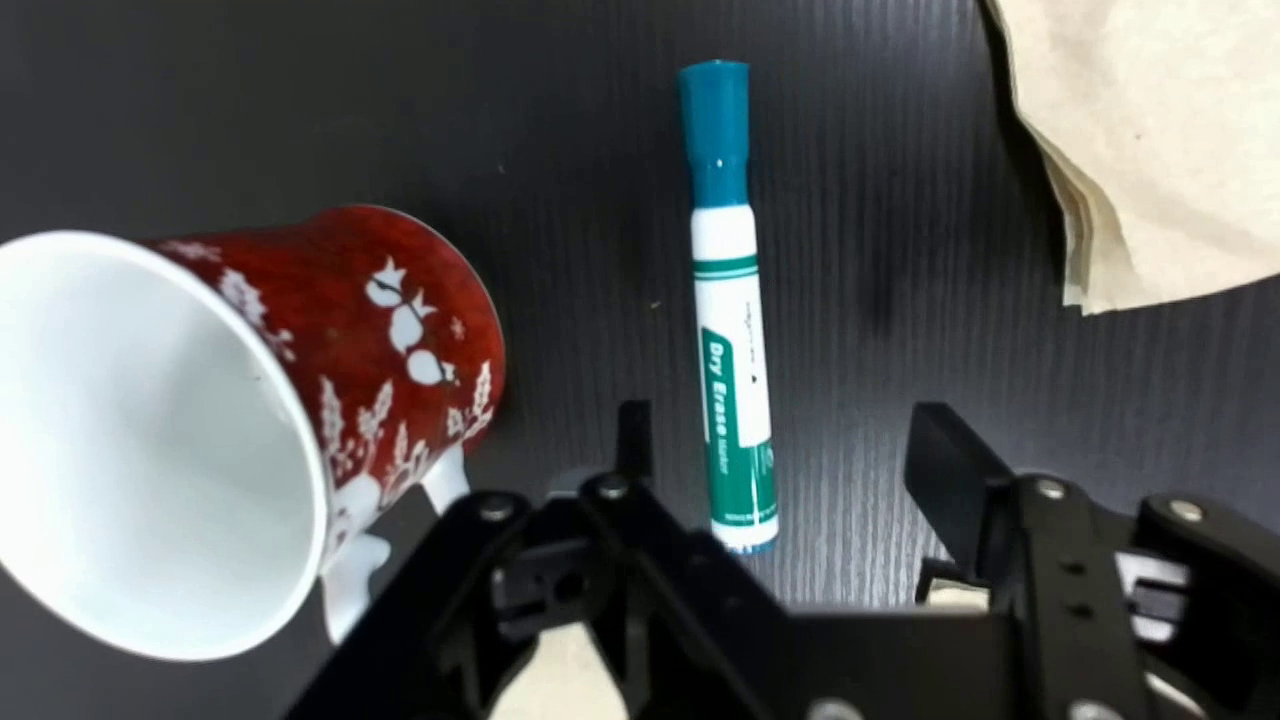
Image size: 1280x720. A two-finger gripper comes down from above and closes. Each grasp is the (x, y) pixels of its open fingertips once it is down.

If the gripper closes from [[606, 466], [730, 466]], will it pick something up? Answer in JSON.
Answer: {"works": false, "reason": "finger_hits_object"}

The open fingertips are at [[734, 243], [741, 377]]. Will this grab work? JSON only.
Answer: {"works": false, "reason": "too_narrow"}

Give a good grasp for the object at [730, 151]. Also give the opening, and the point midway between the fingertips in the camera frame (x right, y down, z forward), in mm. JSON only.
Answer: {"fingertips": [[671, 317], [808, 307]], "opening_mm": 38, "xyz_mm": [26, -14, 205]}

